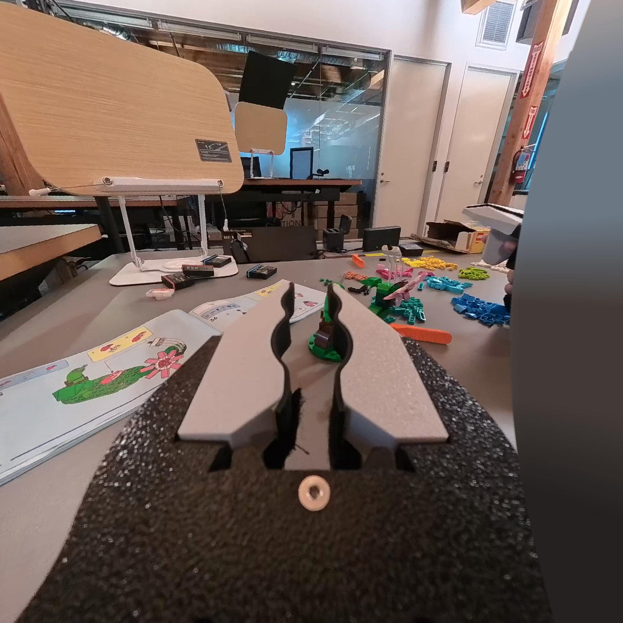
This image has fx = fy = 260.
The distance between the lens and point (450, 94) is three hundred eighty-five centimetres.
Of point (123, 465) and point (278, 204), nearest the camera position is point (123, 465).
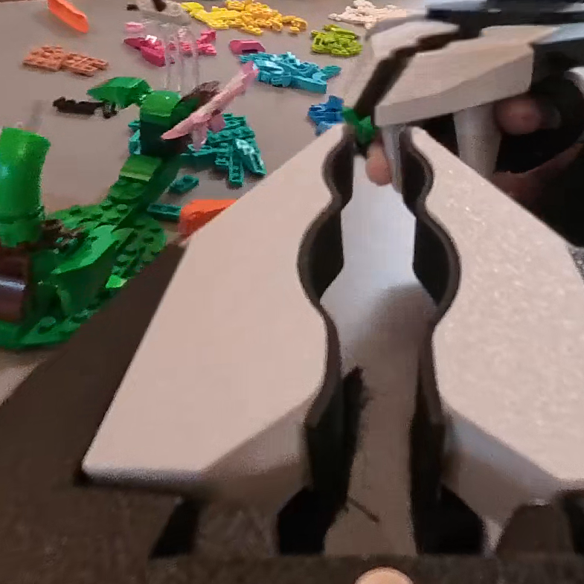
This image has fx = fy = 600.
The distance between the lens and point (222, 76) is forty-six centimetres.
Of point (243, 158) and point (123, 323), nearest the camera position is point (123, 323).
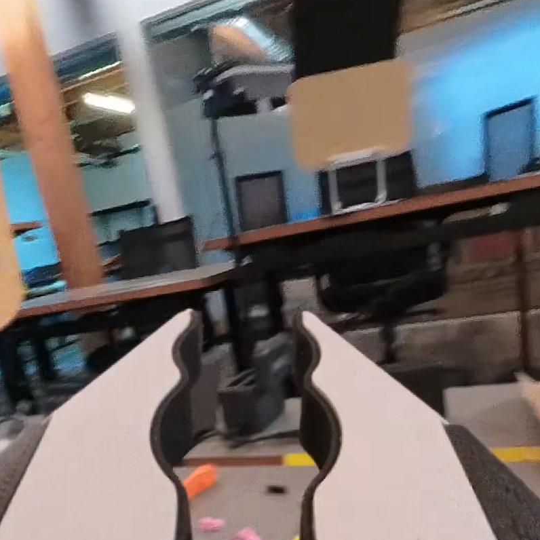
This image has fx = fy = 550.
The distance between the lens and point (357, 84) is one hundred sixty-two centimetres.
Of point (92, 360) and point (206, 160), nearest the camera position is point (92, 360).
